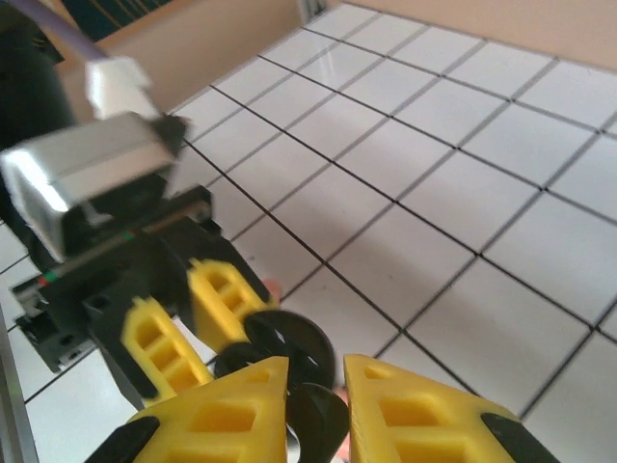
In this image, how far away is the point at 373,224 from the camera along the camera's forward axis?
0.389 m

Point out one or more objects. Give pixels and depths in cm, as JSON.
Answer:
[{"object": "black earbud", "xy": [320, 422], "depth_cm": 9.1}]

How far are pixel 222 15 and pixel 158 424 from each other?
737 mm

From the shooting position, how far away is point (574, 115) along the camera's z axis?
41.2 cm

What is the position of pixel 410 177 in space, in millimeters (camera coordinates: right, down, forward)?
(111, -64, 414)

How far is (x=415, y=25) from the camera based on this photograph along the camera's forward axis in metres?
0.596

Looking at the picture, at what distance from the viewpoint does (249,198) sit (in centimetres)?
45.4

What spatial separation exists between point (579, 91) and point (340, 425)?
500 mm

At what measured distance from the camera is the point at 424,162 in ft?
1.383

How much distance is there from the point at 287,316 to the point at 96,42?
1.986 feet

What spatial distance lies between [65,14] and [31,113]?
48.2cm

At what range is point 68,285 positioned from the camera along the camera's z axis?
150 mm

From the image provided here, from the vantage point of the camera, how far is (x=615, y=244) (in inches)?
12.50

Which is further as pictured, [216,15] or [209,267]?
[216,15]

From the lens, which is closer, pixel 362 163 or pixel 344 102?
pixel 362 163

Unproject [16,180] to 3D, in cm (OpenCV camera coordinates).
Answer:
(-8.7, -1.6, 11.3)

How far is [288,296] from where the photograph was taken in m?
0.362

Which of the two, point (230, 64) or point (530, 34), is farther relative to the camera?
point (230, 64)
